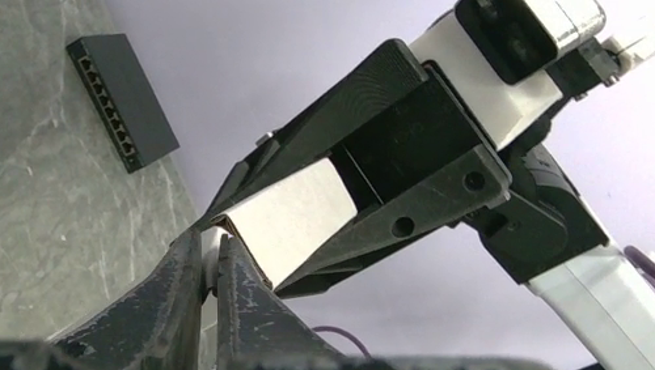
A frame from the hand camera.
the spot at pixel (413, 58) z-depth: 23.7 centimeters.
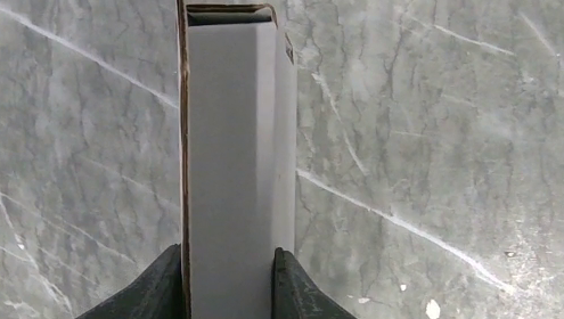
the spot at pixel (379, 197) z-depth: 20.6 centimeters.
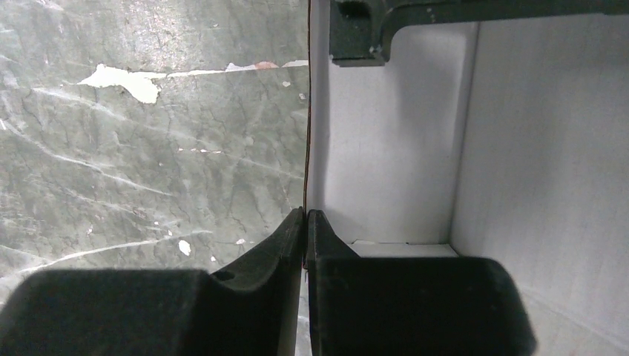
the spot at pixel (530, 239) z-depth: 12.0 centimeters.
